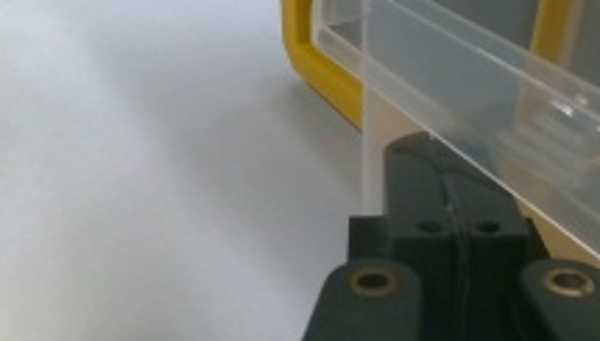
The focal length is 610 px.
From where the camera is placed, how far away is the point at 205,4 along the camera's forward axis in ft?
1.191

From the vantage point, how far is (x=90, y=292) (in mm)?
191

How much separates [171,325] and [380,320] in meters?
0.128

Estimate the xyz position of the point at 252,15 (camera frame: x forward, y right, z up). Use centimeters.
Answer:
(34.7, -2.6, 8.8)

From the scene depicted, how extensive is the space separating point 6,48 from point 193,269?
0.628 ft

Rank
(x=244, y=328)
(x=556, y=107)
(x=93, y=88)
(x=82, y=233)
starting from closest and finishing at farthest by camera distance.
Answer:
(x=556, y=107)
(x=244, y=328)
(x=82, y=233)
(x=93, y=88)

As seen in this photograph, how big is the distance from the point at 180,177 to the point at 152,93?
2.60 inches

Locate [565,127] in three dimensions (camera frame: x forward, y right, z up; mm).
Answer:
(71, 33, 5)

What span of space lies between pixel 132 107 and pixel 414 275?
223 mm

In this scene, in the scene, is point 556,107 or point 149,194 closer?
point 556,107

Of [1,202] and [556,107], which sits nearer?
[556,107]

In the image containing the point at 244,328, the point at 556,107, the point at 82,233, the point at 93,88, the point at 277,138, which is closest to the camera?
the point at 556,107

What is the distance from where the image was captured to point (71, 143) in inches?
9.96

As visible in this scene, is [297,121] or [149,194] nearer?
[149,194]

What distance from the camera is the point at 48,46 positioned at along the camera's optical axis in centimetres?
32.2

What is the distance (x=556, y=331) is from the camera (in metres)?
0.060

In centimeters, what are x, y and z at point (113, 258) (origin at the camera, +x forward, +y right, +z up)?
(20.2, -5.8, -2.8)

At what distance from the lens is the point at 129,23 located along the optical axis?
1.126 feet

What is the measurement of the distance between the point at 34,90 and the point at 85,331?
0.146 m

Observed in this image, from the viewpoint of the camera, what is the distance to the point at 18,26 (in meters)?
0.341

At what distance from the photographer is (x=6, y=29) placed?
33.9cm

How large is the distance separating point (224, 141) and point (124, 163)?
3.9 centimetres

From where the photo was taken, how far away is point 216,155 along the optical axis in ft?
0.799
